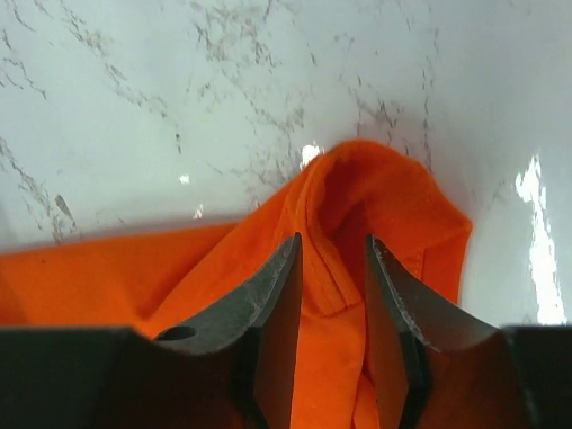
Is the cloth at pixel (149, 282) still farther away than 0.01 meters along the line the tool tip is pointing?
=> Yes
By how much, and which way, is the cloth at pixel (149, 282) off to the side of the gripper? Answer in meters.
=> left by 0.089
